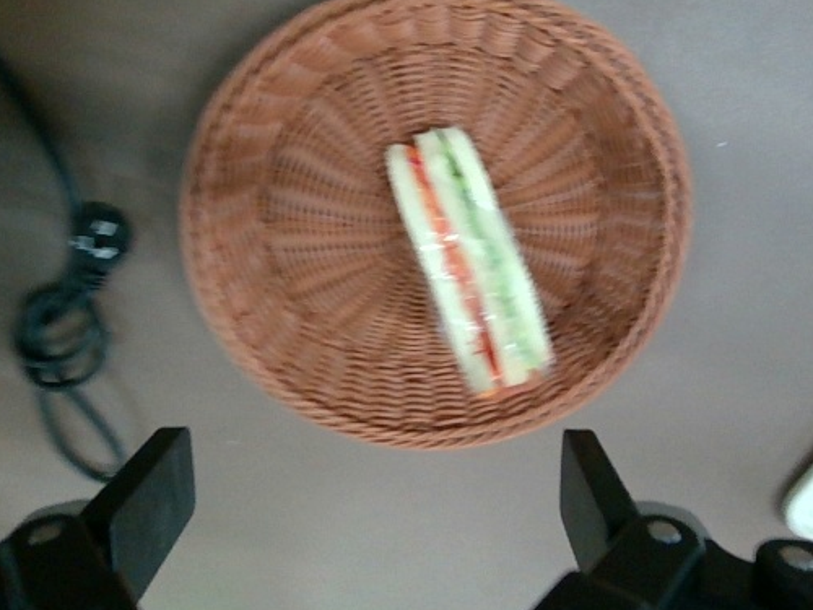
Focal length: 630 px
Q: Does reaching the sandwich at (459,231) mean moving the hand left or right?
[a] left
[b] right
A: [b]
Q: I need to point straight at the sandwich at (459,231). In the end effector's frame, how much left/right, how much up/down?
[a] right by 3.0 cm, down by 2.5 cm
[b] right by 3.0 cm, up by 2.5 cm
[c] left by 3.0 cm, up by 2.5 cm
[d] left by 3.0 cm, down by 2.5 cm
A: [b]
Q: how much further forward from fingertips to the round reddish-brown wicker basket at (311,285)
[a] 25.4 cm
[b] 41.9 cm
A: [a]
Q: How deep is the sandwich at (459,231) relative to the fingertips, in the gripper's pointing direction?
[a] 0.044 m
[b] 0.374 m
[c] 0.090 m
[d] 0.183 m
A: [d]
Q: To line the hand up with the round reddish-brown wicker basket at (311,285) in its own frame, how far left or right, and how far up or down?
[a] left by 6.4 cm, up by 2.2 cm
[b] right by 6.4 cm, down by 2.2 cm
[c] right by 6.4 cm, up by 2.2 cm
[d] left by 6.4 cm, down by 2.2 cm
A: [d]
